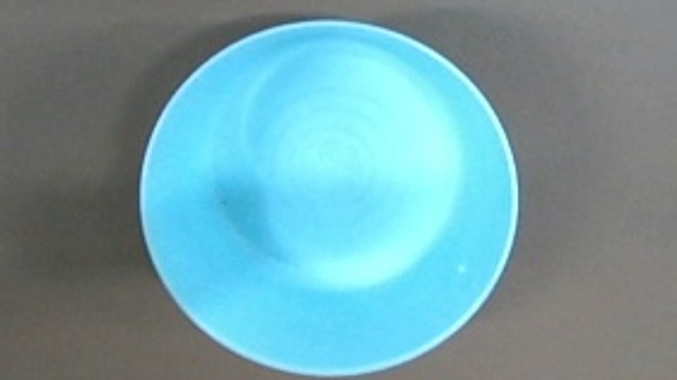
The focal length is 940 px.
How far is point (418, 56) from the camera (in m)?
0.309
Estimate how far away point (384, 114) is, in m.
0.333
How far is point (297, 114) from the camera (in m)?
0.335
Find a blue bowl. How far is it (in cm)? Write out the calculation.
Position in the image: (331, 169)
Opposite edges: (140, 198), (516, 198)
Size in pixels = 516 − 140 = 376 px
Physical size ≈ 12.5 cm
Depth = focal length × physical size ÷ size in pixels = 940 × 12.5 ÷ 376 = 31.2 cm
